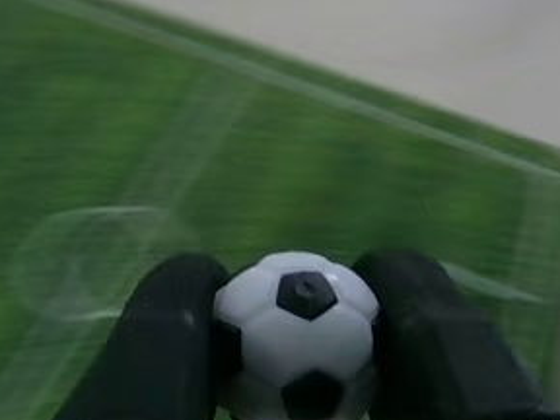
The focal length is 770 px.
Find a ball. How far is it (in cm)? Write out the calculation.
Location: (294, 315)
Edges: (226, 347), (372, 347)
Span in the image = 372 − 226 = 146 px
Actual span ≈ 1.6 cm
Distance from the camera = focal length × actual span / span in the image = 770 × 1.6 / 146 = 8.4 cm
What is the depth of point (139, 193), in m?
0.222
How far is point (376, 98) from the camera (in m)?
0.246
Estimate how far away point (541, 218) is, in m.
0.216
